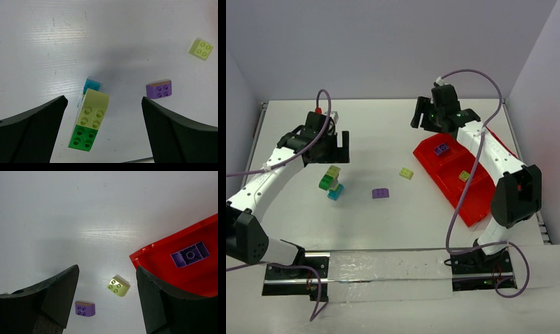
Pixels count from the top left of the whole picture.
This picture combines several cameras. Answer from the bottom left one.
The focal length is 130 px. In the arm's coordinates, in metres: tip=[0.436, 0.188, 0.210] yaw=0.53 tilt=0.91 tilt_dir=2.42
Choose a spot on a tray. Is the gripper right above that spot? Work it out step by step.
Tray: pixel (190, 254)
Spot straight below the gripper: (135, 258)
Gap right in the image ≈ 0.103 m
Gap up in the image ≈ 0.009 m
Image right, in the arm's axes = (cos(yaw), sin(yaw)) = (cos(0.53), sin(0.53)) = (0.863, 0.506)
Image up, in the arm's axes = (-sin(yaw), cos(yaw)) = (-0.506, 0.863)
Move = gap right × image right + gap up × image up = 0.103 × (0.863, 0.506) + 0.009 × (-0.506, 0.863) = (0.084, 0.060) m
Target = tip + move = (0.436, 0.188) + (0.084, 0.060) = (0.520, 0.248) m
Distance to move = √(0.084² + 0.060²) = 0.103 m
Lined up (within 0.02 m)? 0.103 ≥ 0.02, so no
